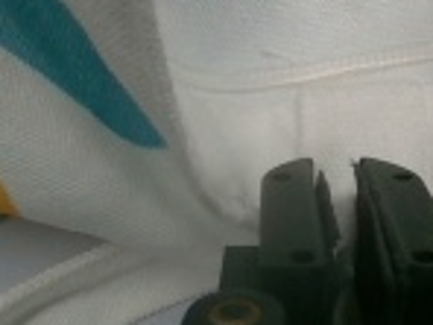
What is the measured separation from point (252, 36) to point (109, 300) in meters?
0.06

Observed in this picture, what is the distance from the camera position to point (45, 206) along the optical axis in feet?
0.32

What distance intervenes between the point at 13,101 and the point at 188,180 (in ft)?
0.11

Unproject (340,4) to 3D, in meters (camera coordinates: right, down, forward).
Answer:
(0.027, -0.034, 0.135)

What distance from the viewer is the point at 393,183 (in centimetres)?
9.1

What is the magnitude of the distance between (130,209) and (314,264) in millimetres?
37

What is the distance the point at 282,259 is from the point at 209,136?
0.05m

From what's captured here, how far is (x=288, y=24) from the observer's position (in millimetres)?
132

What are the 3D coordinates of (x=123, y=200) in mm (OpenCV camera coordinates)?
(-14, 6, 100)

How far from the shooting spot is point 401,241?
0.08 metres

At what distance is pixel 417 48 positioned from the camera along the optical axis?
0.13m

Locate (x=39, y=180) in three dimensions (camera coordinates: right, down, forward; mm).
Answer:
(-25, 3, 95)

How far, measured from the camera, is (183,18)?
0.13 metres

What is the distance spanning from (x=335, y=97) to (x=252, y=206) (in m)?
0.03

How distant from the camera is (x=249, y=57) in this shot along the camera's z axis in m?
0.13

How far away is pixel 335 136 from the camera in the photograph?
12.2 cm

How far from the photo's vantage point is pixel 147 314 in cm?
11.7

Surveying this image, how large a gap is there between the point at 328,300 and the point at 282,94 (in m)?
0.06
